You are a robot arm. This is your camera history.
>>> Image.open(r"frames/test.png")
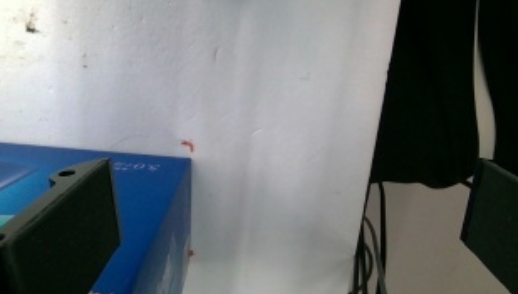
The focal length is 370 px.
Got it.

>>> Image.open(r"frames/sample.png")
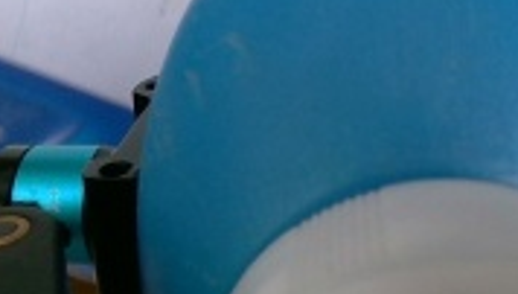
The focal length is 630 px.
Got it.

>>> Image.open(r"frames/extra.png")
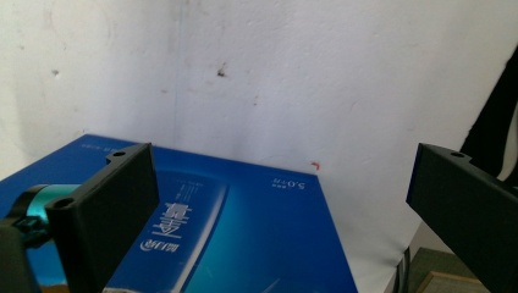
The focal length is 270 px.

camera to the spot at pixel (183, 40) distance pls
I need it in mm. 235
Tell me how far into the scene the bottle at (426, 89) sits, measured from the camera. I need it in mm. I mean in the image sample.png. 78
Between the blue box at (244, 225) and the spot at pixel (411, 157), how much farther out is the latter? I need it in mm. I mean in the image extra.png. 90
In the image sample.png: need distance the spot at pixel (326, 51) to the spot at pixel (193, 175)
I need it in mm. 24
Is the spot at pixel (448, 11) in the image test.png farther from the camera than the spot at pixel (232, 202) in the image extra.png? yes
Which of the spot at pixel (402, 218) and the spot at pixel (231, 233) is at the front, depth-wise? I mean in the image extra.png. spot at pixel (231, 233)
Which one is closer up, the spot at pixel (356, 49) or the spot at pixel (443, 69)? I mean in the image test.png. spot at pixel (356, 49)
